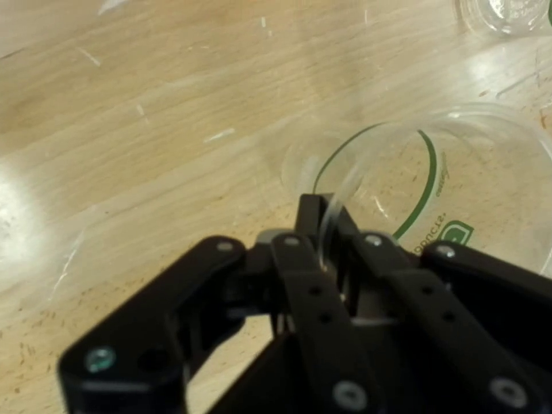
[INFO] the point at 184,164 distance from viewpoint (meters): 0.231
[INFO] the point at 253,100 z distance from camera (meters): 0.231
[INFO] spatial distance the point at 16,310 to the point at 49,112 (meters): 0.113
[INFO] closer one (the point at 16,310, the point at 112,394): point at 112,394
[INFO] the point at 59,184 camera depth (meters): 0.220
